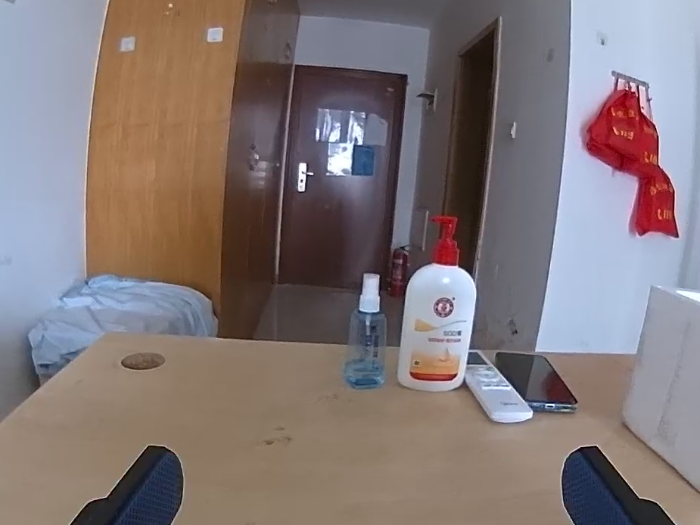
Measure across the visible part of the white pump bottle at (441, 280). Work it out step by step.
True size ≈ 19.9 cm
Opposite edges: (430, 391), (449, 215)
Apparent size = √((449 − 430)² + (391 − 215)²) = 177 px
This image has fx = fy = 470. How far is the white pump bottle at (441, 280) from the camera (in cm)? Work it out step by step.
Distance = focal length × true size ÷ apparent size = 470 × 19.9 ÷ 177 = 52.8 cm
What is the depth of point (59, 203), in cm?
135.6
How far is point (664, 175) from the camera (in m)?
1.603
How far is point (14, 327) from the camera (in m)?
1.139
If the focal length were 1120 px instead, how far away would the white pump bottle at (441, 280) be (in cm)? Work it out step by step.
Distance = focal length × true size ÷ apparent size = 1120 × 19.9 ÷ 177 = 125.9 cm
